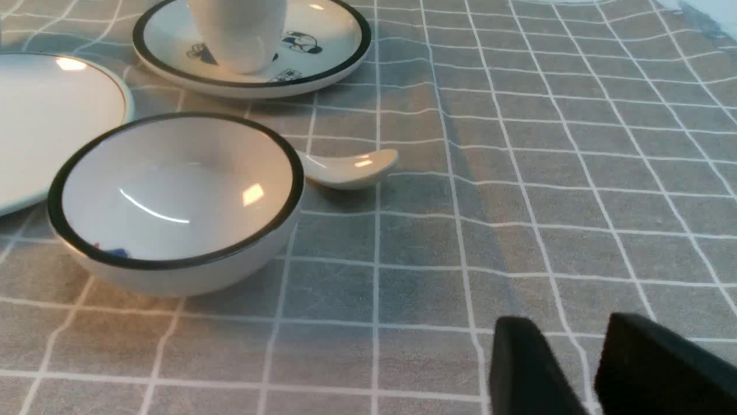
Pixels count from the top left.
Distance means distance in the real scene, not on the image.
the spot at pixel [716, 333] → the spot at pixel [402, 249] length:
0.170 m
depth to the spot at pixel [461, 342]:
0.257 m
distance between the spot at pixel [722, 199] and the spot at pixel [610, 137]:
0.086 m
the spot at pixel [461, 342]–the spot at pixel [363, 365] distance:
0.050 m
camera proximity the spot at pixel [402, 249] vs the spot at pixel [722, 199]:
The spot at pixel [402, 249]
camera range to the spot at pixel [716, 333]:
0.271 m
